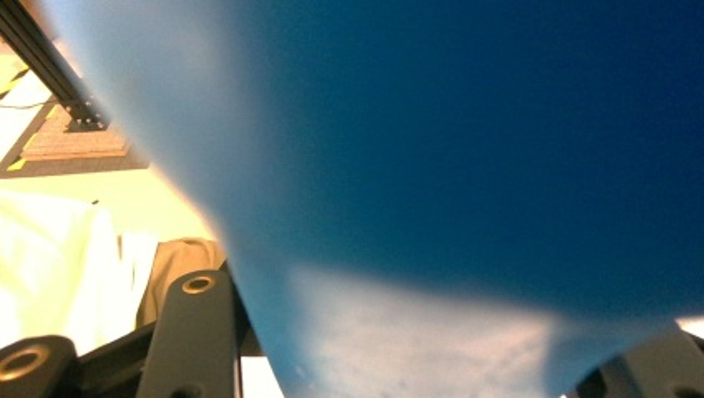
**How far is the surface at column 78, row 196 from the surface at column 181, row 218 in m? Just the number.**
0.43

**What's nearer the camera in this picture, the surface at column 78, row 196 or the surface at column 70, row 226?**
surface at column 70, row 226

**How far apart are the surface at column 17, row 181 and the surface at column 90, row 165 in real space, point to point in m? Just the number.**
0.24

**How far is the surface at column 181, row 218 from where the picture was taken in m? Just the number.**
1.16

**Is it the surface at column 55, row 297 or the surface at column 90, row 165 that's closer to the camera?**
surface at column 55, row 297

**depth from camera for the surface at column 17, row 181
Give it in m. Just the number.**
1.30

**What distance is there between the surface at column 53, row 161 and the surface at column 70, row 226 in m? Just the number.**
1.30

